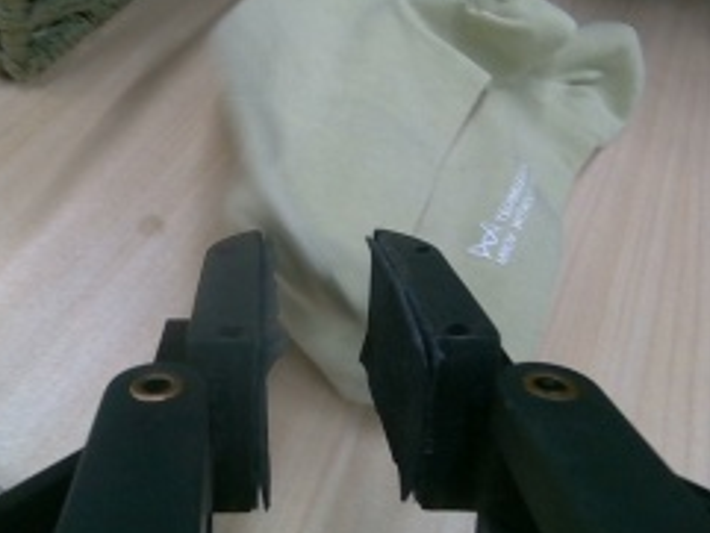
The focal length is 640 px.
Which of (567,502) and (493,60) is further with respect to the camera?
(493,60)

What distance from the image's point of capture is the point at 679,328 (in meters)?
0.198

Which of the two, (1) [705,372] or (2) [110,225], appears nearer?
(2) [110,225]

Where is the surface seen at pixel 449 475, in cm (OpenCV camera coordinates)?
(1.0, 2.4, 7.7)

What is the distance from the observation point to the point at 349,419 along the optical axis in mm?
145

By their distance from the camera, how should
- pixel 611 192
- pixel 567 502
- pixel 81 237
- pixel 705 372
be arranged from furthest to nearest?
pixel 611 192, pixel 705 372, pixel 81 237, pixel 567 502

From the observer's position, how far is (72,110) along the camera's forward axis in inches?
6.19

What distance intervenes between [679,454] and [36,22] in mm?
193

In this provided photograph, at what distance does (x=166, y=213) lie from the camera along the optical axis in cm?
15.3

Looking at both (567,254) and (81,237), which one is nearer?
(81,237)

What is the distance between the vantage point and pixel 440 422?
0.076 meters

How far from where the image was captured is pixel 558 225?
194mm

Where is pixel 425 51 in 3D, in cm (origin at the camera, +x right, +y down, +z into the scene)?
(1.9, -6.0, 18.1)

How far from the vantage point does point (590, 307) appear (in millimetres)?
189

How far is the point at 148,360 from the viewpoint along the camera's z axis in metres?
0.133

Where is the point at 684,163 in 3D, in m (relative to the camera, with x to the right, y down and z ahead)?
(0.114, -0.037, 0.242)

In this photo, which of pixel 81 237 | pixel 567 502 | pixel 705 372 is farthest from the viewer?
pixel 705 372

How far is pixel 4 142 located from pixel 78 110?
2.1 centimetres

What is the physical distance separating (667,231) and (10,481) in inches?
7.89

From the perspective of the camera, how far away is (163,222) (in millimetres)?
151

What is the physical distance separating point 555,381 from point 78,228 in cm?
11.2

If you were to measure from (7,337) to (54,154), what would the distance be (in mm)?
50
